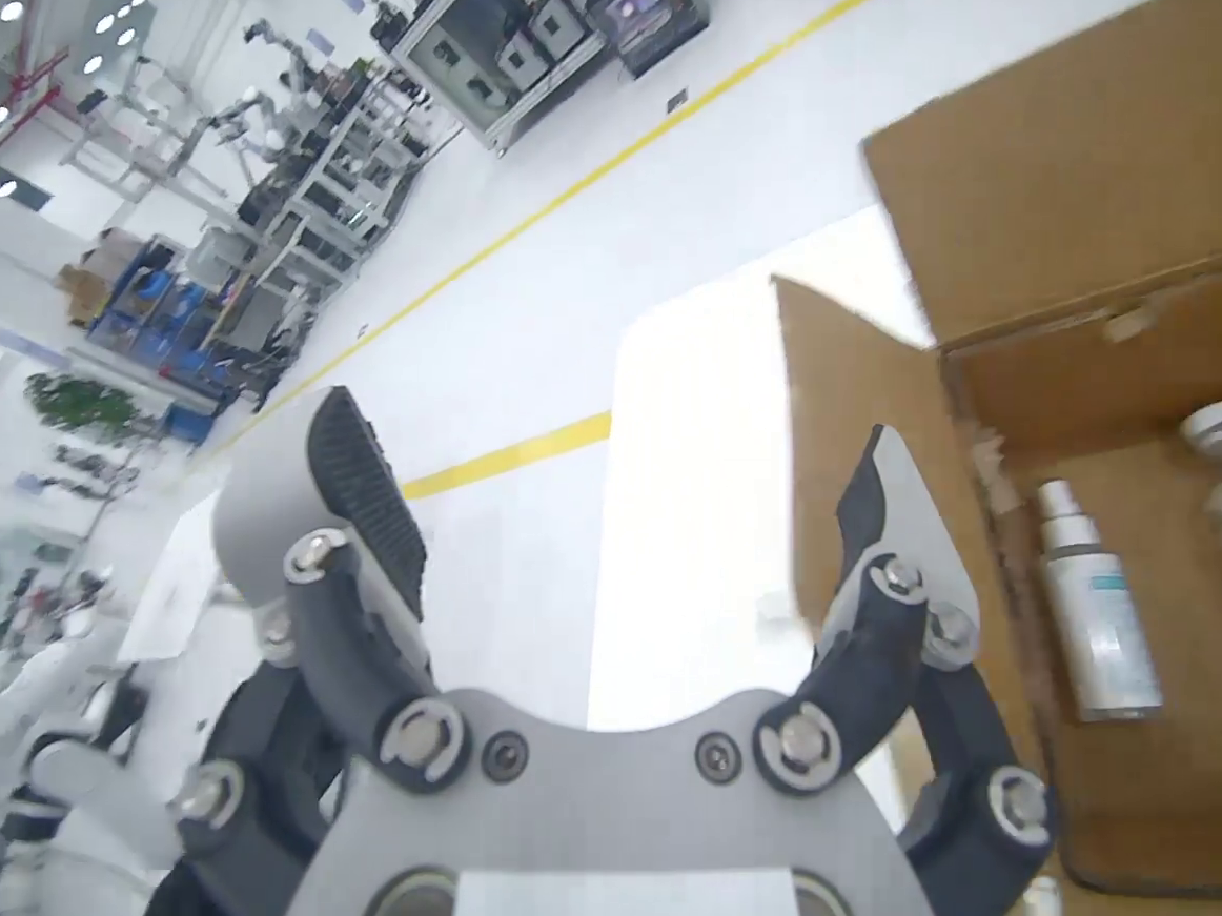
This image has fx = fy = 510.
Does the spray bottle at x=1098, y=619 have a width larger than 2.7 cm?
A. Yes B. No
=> A
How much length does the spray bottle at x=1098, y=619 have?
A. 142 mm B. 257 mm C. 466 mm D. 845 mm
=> A
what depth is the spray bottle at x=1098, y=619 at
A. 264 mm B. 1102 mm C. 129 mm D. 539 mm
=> A
